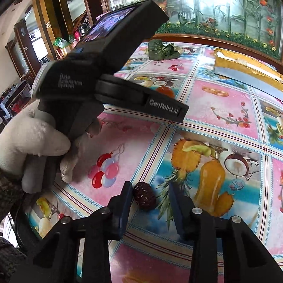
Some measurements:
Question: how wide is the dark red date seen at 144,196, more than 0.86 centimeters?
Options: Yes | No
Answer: Yes

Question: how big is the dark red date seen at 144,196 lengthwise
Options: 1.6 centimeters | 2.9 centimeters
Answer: 2.9 centimeters

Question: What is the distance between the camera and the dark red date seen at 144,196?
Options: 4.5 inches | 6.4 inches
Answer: 4.5 inches

